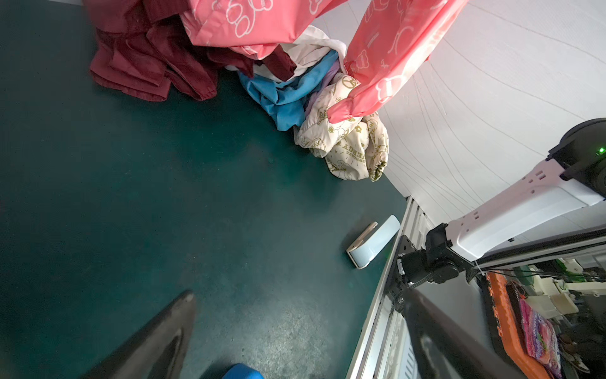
In the gripper frame, how far must I translate up or down so I'm aligned with the cloth at (281, 98) (inches)? Use signs: + is down. -> -1.5
From the wrist camera view, is the cloth at (281, 98) on the gripper's left side? -> Yes.
Tell me how far into the scene the cloth at (281, 98) sits, measured from the camera. I need it in inches. -> 17.9
